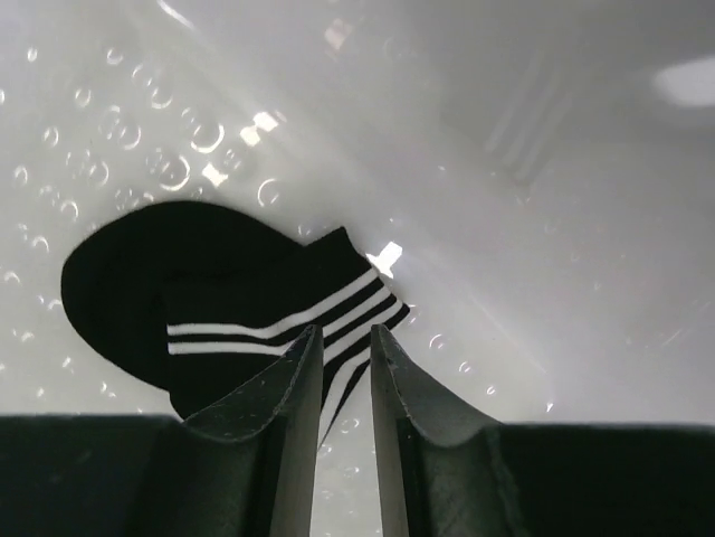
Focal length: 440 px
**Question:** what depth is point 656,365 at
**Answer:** Maybe 19.4 cm.

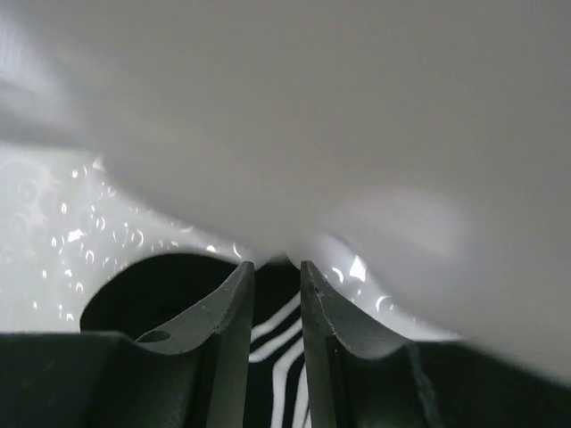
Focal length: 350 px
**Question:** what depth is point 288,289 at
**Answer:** Maybe 16.7 cm.

